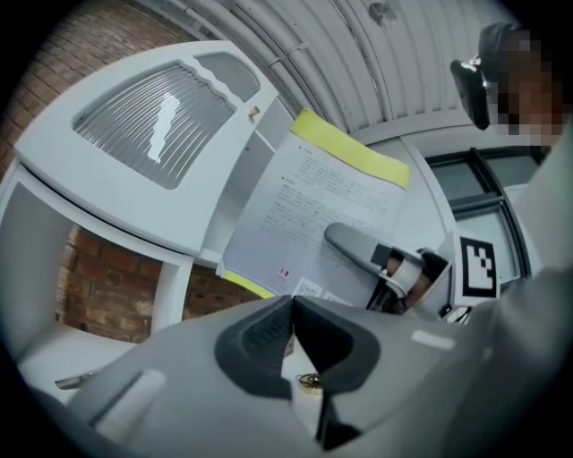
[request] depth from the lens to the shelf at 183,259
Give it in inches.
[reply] 5.8
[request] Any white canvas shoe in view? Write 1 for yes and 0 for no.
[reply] 0
